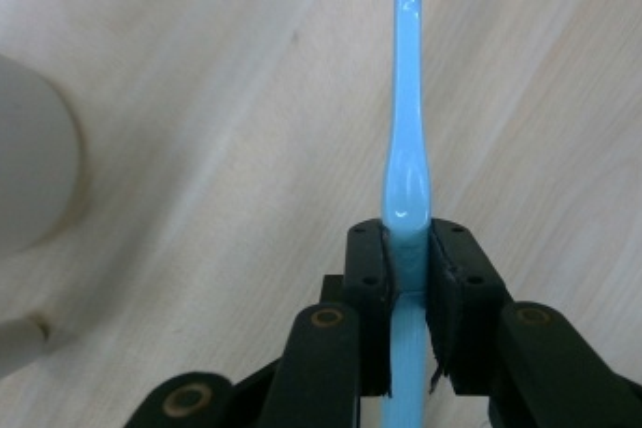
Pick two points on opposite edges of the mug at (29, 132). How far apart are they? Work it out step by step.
Physical span ≈ 5.7 cm
Edge pixels: (29, 70), (29, 245)
Span in pixels = 245 - 70 = 175 px
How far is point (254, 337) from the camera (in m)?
0.146
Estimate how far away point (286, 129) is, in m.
0.143
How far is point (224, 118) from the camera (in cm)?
14.2
